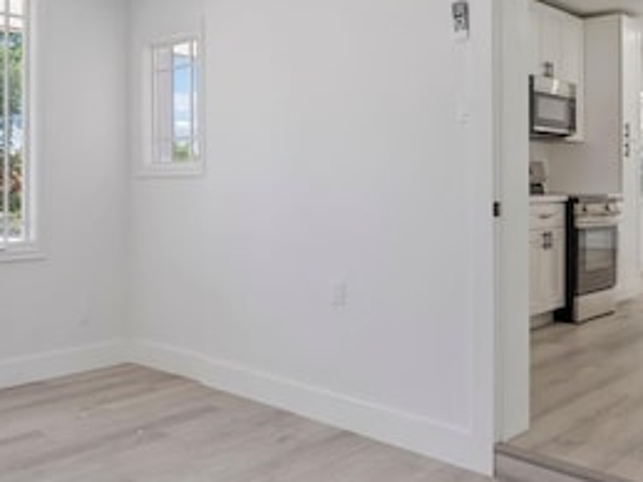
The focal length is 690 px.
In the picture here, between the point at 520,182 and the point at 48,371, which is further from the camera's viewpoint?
the point at 48,371

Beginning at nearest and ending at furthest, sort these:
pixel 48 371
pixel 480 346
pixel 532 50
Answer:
pixel 480 346, pixel 48 371, pixel 532 50

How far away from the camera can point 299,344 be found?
3.65m

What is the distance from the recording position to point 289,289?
3.69 metres

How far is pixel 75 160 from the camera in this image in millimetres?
4327

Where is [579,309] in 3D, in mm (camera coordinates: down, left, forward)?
(507, -1939, 5658)

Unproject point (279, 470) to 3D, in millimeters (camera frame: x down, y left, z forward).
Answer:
(946, 193, 2911)

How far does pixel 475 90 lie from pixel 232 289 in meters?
1.82

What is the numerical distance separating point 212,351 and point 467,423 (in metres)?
1.68

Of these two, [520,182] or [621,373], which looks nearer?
[520,182]

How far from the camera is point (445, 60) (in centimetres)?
301

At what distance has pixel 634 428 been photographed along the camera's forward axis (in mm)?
3269

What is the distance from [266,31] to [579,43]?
3.61m

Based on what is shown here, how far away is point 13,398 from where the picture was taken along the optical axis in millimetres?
3752

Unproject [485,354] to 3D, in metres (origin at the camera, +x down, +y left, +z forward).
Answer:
(0.45, -0.64, 2.94)

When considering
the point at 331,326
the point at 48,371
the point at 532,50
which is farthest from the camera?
the point at 532,50

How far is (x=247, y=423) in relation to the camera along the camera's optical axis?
3.48 m

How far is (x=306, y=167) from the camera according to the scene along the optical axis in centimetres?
356

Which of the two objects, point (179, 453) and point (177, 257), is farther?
point (177, 257)

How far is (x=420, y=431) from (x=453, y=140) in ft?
4.18

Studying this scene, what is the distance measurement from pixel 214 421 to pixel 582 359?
2351 millimetres

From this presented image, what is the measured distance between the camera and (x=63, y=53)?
13.8 ft

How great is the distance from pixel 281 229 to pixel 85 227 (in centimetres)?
152
